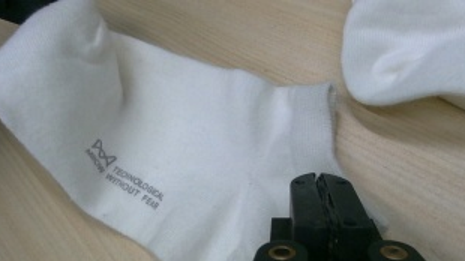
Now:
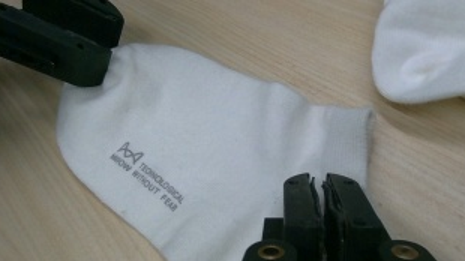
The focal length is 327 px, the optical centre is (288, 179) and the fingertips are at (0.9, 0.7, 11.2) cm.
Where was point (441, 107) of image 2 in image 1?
[414, 106]
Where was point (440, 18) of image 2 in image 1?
[408, 14]
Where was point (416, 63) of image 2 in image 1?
[386, 62]
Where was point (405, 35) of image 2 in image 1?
[374, 33]
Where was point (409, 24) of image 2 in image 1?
[377, 22]
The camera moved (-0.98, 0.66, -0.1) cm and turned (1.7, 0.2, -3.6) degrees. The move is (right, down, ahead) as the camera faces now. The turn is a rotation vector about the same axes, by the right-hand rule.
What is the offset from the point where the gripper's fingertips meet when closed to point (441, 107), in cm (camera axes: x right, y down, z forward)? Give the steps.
In image 1: (414, 106)
Lens distortion: small
Corrected for the turn = (414, 106) rotated by (-1.7, -0.2, 3.6) degrees = (416, 124)
Disparity in x = 416 − 441 = -25 px
Pixels from centre = 416 − 288 = 128 px
Depth = (focal length × move right − pixels from centre × move ahead) / disparity = (327 × (-0.98) − 128 × (-0.1)) / (-25) = (-320.46 − (-12.8)) / (-25) = -307.66 / (-25) = 12.3 cm
Right of the camera = (x − centre x) × depth / focal length = (441 − 288) × 12.3 / 327 = 5.8 cm
Down from the camera = (y − centre y) × depth / focal length = (107 − 179) × 12.3 / 327 = -2.7 cm
Offset = (right, down, depth) − fingertips = (5.8, -2.7, 12.3) − (0.9, 0.7, 11.2) = (4.9, -3.4, 1.1) cm
Between the fingers? no
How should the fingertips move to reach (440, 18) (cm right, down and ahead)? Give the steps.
In image 1: (408, 14)
Lens distortion: small
Corrected for the turn = (408, 14) rotated by (-1.7, -0.2, 3.6) degrees = (415, 34)
Disparity in x = 415 − 440 = -25 px
Pixels from centre = 415 − 288 = 127 px
Depth = (focal length × move right − pixels from centre × move ahead) / disparity = (327 × (-0.98) − 127 × (-0.1)) / (-25) = (-320.46 − (-12.7)) / (-25) = -307.76 / (-25) = 12.3 cm
Right of the camera = (x − centre x) × depth / focal length = (440 − 288) × 12.3 / 327 = 5.7 cm
Down from the camera = (y − centre y) × depth / focal length = (18 − 179) × 12.3 / 327 = -6.1 cm
Offset = (right, down, depth) − fingertips = (5.7, -6.1, 12.3) − (0.9, 0.7, 11.2) = (4.8, -6.8, 1.1) cm
Between the fingers? no
